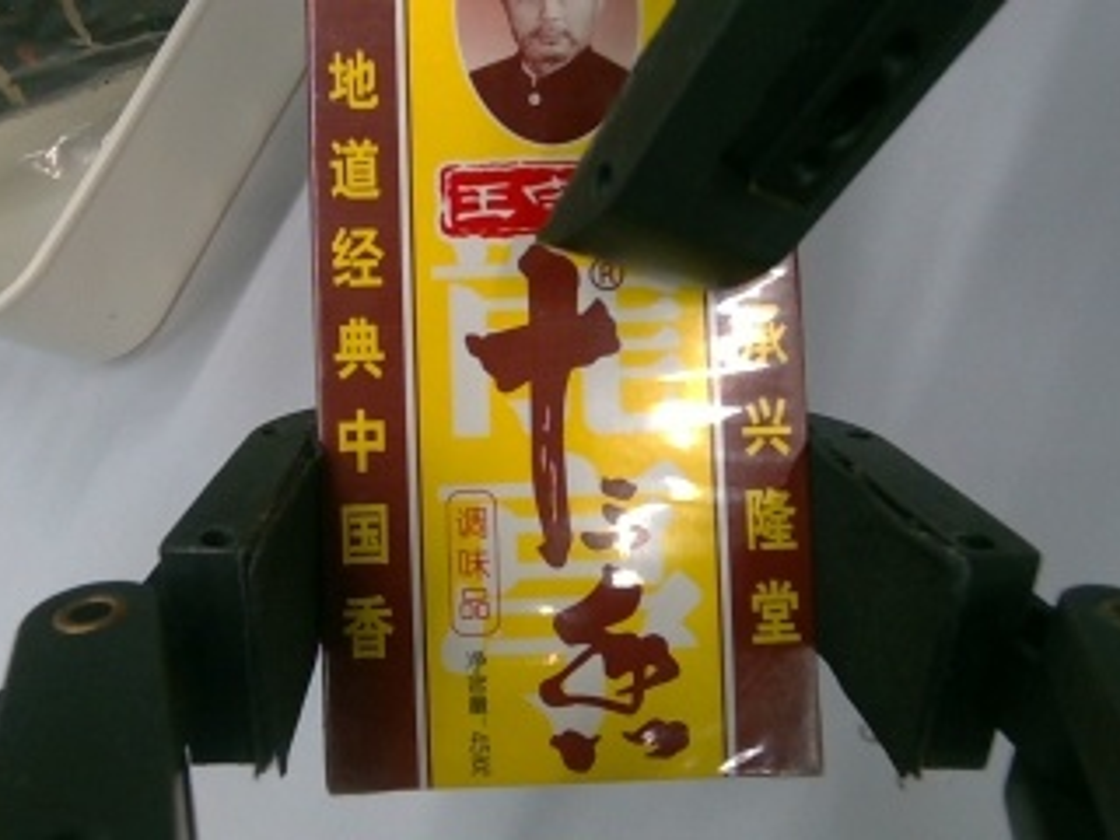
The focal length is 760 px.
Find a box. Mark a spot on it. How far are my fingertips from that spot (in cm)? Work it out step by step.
Where the fingertips would meet: pixel (541, 470), depth ~ 11.4 cm
Box: pixel (572, 624), depth ~ 8.2 cm
Forward = object depth - fingertip depth = 8.2 - 11.4 = -3.2 cm
Right of the fingertips ~ 0.1 cm
Down from the fingertips ~ 1.5 cm
Distance = sqrt(forward**2 + right**2 + down**2) = sqrt((-3.2)**2 + 0.1**2 + 1.5**2) = 3.5 cm
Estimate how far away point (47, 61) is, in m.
0.199
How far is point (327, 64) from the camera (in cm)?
8.4
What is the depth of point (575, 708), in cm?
8.2
